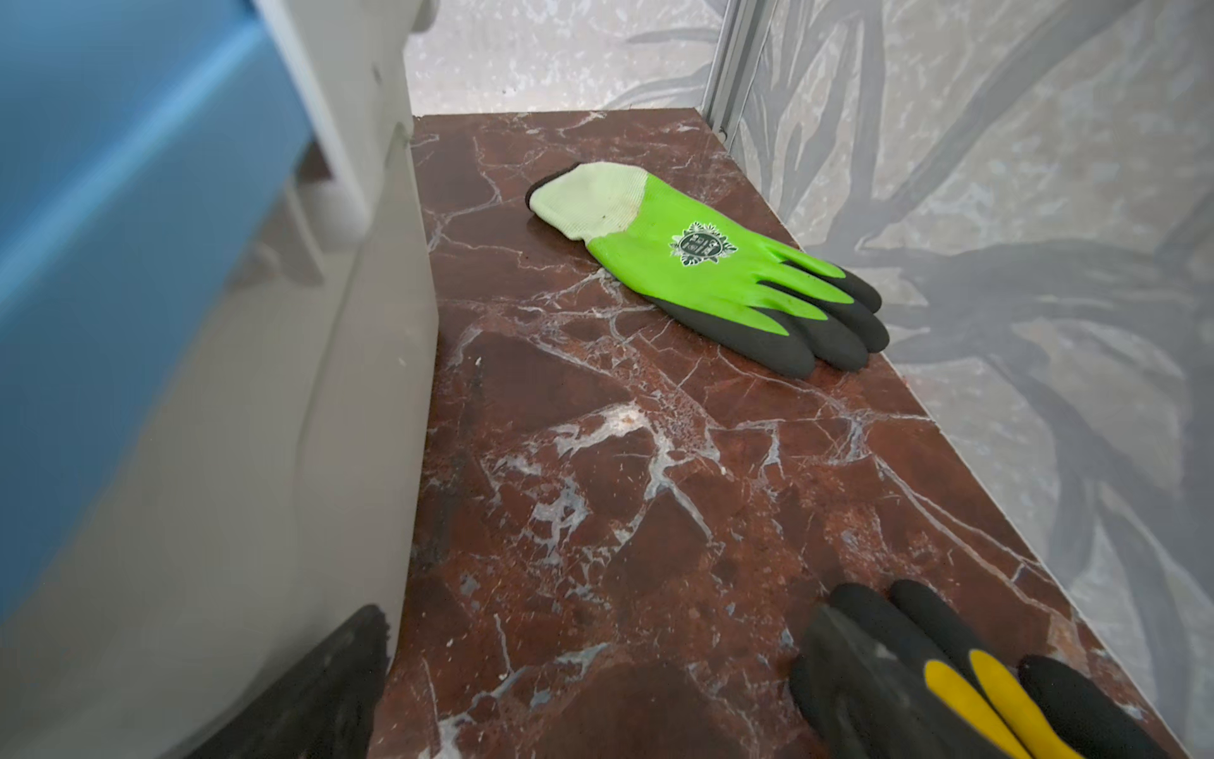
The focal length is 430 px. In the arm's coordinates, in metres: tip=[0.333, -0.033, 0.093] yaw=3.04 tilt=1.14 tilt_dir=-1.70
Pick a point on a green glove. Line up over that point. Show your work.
Green glove: pixel (778, 304)
Where the gripper would land: (573, 677)
Gap right in the image ≈ 0.118 m
Gap up in the image ≈ 0.174 m
Image right, in the arm's axes = (cos(yaw), sin(yaw)) = (cos(3.04), sin(3.04)) = (-0.995, 0.101)
Image up, in the arm's axes = (-sin(yaw), cos(yaw)) = (-0.101, -0.995)
Move = gap right × image right + gap up × image up = 0.118 × (-0.995, 0.101) + 0.174 × (-0.101, -0.995) = (-0.135, -0.161) m
New position = tip + move = (0.333, -0.033) + (-0.135, -0.161) = (0.198, -0.194) m
Distance to move = √((-0.135)² + (-0.161)²) = 0.210 m
Lined up already (within 0.02 m)? 0.210 ≥ 0.02, so no
